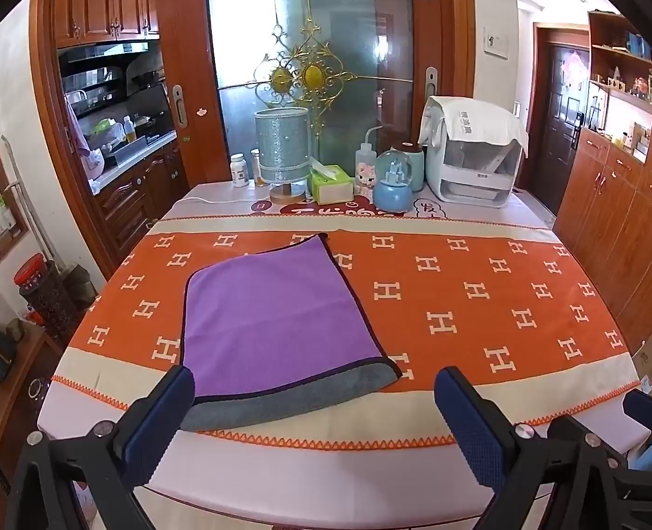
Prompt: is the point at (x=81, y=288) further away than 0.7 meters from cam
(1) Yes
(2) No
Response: 1

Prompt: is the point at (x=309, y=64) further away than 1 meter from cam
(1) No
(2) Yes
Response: 1

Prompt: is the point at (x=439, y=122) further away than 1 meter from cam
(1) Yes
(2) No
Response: 2

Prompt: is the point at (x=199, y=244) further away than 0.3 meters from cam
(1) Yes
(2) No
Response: 1

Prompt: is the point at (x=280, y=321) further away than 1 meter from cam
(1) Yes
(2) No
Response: 2

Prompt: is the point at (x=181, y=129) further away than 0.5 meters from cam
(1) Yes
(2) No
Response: 1

